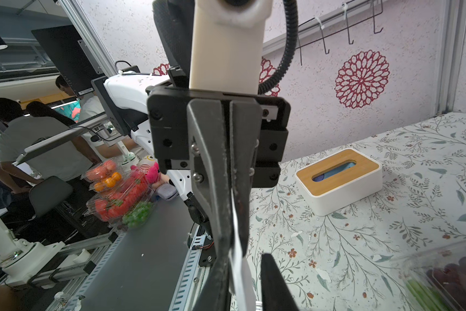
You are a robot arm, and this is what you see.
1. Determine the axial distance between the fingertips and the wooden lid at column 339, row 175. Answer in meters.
0.325 metres
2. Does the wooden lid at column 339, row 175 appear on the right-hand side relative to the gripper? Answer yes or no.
yes
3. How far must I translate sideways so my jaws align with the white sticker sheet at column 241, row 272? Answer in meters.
0.002 metres left
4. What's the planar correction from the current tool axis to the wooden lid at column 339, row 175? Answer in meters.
0.228 metres right and 0.143 metres down
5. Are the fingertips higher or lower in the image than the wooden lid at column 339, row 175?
lower
